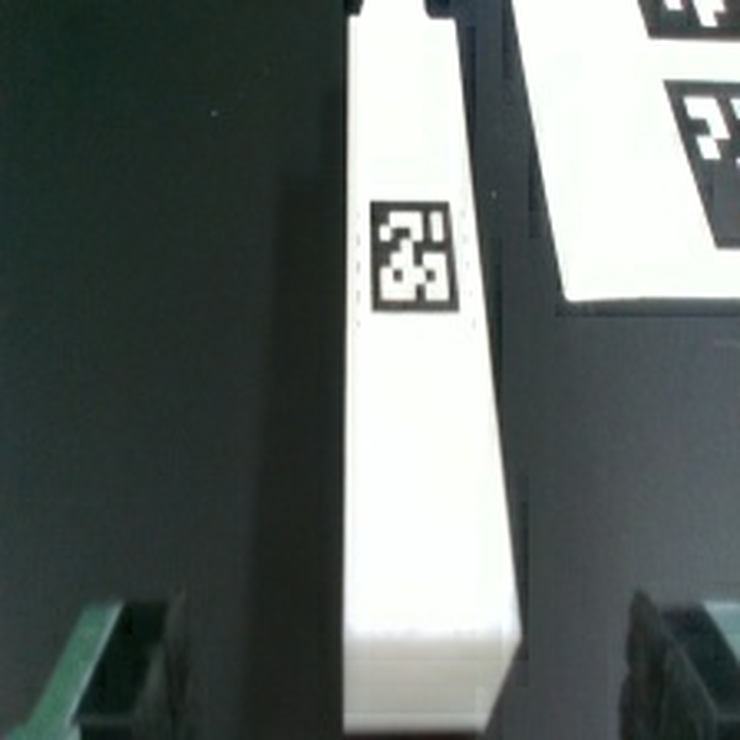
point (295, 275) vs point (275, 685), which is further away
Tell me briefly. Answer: Point (295, 275), by depth.
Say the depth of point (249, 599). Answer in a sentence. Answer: Its depth is about 4.7 in.
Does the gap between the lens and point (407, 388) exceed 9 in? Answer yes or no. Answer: No.
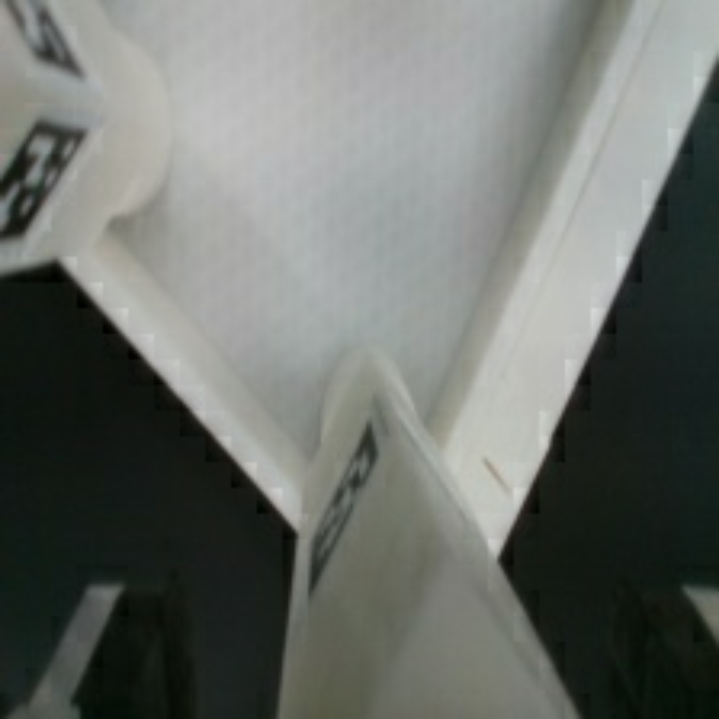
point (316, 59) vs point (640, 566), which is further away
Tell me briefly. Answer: Point (640, 566), by depth.
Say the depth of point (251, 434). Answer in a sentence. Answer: Its depth is about 6.3 in.
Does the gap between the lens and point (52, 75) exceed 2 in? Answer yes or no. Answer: Yes.
